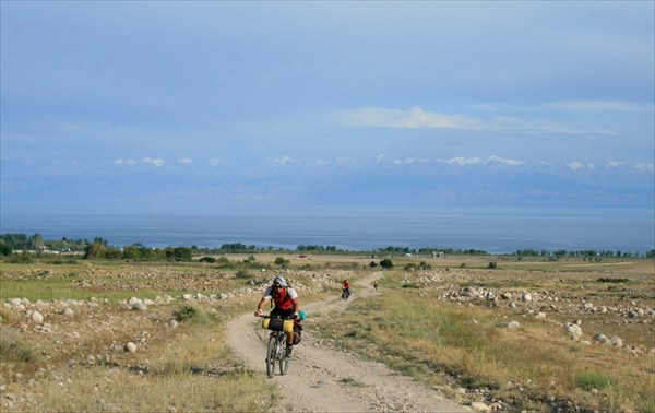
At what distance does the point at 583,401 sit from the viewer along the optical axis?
501 inches

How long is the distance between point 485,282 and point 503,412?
170 feet

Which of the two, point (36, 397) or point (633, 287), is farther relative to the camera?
point (633, 287)

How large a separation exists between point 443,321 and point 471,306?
1127 centimetres

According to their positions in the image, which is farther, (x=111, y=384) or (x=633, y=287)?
(x=633, y=287)

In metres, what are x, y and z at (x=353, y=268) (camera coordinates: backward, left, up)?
(-75.94, -2.63, -6.32)

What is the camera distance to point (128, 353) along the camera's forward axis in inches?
678

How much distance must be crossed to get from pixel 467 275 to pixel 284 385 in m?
62.2

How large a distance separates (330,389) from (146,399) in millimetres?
3286

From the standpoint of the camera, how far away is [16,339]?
16359mm

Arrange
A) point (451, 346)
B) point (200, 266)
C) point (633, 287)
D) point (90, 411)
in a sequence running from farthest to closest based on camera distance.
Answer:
point (200, 266)
point (633, 287)
point (451, 346)
point (90, 411)

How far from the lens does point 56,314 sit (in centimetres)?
2280

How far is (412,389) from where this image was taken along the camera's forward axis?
1366 centimetres

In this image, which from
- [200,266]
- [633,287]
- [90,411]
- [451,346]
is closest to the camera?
[90,411]

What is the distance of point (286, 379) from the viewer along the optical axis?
45.5 ft

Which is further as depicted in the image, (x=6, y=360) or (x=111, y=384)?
(x=6, y=360)

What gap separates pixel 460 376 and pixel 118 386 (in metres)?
6.86

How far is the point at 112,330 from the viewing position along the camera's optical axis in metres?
20.5

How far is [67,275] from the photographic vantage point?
158 feet

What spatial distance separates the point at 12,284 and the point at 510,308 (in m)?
25.5

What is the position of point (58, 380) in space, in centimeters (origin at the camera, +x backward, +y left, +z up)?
(-1320, 479, -310)

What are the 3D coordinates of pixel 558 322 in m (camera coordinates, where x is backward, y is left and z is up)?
(-30.81, -9.60, -4.83)

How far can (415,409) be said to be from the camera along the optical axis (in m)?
12.0
